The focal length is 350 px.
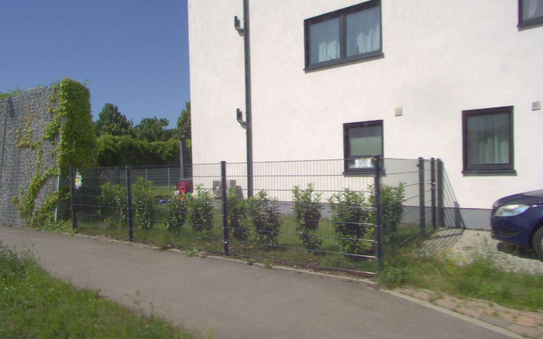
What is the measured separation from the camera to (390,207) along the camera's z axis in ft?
16.3

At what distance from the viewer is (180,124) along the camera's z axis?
64600mm

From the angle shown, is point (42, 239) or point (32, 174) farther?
point (32, 174)

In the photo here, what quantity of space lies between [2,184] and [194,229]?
7833mm

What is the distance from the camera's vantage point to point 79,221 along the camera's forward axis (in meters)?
8.59

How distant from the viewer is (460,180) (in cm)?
752

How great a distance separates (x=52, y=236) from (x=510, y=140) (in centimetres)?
997

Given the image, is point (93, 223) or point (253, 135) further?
point (253, 135)

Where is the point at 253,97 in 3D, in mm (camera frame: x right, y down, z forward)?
(-532, -2138, 10809)

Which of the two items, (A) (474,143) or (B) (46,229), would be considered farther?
(B) (46,229)

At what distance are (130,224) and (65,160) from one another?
352 centimetres

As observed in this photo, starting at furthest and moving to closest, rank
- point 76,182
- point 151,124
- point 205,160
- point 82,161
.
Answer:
point 151,124 → point 205,160 → point 82,161 → point 76,182

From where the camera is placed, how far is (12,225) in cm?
979

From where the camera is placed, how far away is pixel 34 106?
1003 centimetres

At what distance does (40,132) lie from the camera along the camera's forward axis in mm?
9675

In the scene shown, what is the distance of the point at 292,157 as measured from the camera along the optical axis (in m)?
10.1

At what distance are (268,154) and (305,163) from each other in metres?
1.30

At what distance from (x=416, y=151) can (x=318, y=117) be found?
108 inches

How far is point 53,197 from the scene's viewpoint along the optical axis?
9.08 m

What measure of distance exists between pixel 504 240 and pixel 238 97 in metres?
8.13

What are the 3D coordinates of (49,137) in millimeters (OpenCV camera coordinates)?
(-5814, -806, 9416)

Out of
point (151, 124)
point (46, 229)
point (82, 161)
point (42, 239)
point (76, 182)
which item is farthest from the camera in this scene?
point (151, 124)

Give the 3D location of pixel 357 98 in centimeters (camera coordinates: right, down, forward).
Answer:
(220, -174, 886)
